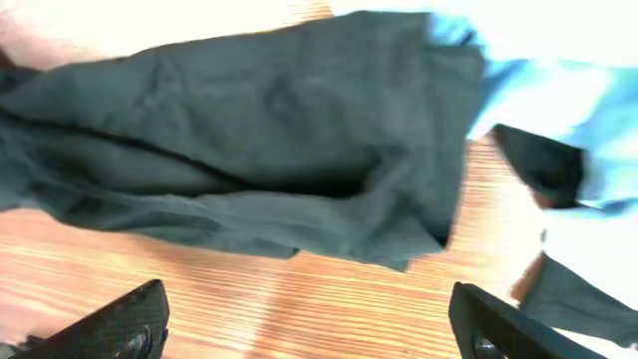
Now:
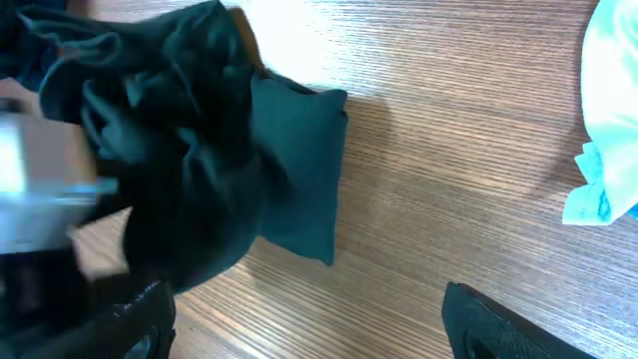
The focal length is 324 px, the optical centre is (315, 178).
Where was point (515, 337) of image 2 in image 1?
on the gripper
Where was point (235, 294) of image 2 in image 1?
hidden
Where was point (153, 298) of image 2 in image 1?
on the gripper
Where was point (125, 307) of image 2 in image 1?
on the gripper
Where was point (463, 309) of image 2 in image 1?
on the gripper
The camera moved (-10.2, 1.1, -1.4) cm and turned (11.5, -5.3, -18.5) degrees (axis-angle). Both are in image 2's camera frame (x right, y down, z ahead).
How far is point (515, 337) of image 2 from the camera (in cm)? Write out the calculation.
Same point in image 1: it moves with the camera, so can't triangulate
Depth ≈ 6.4 cm
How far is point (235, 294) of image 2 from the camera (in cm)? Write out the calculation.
Same point in image 1: hidden, so can't triangulate
Depth ≈ 36.2 cm
